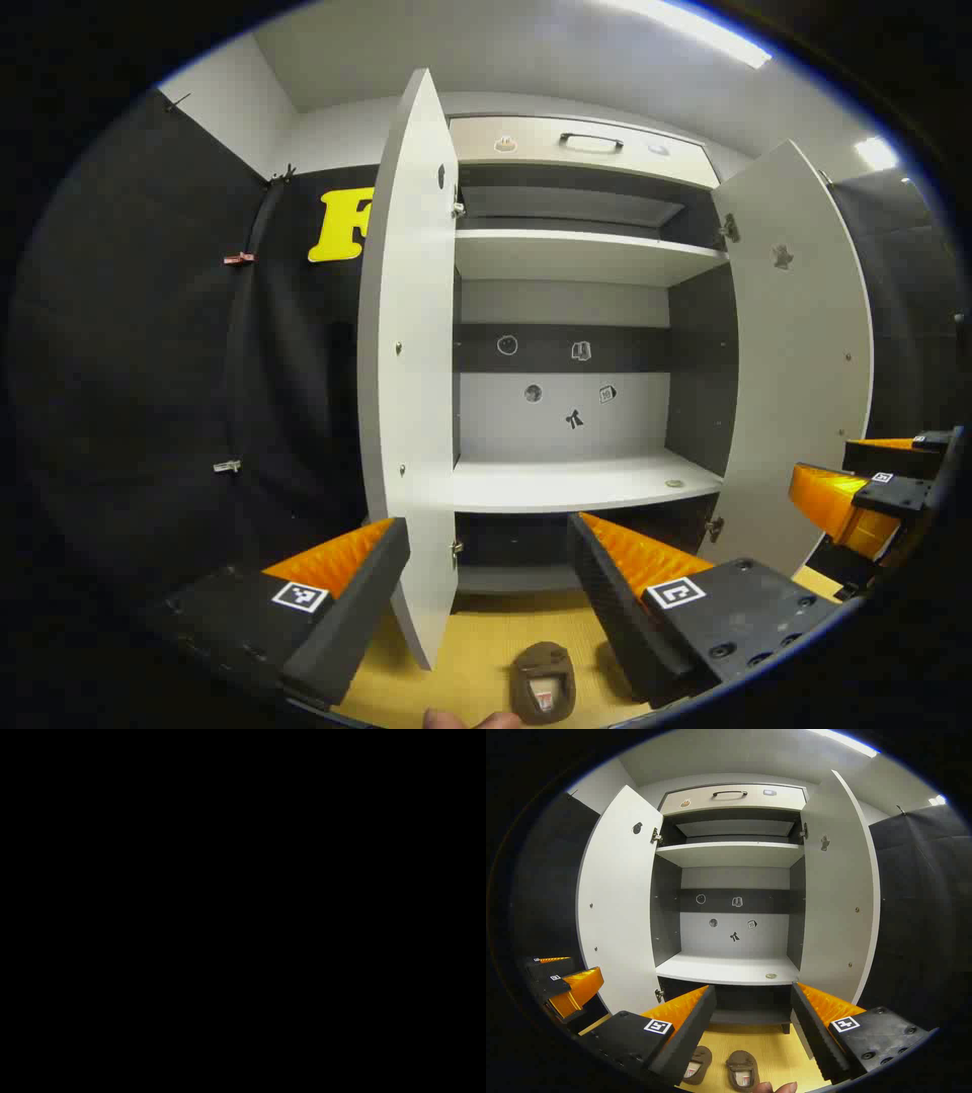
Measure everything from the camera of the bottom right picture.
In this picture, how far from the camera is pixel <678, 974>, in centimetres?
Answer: 45.6 cm.
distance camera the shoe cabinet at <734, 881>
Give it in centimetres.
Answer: 71.0 cm.
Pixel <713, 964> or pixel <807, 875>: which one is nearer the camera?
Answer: Pixel <807, 875>.
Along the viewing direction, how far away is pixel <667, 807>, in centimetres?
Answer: 41.8 cm.
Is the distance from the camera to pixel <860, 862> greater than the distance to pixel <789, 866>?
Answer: No.
